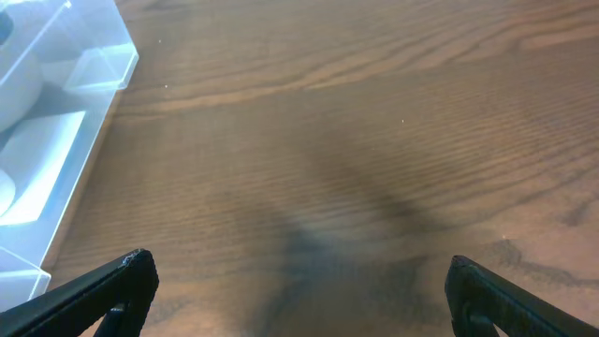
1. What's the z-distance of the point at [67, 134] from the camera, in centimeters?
~29.3 centimeters.
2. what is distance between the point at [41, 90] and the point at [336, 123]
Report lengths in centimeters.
~32.4 centimeters.
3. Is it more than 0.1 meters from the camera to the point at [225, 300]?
Yes.
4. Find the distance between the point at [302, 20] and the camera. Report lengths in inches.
~14.8 inches.
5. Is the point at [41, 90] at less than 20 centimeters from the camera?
No.
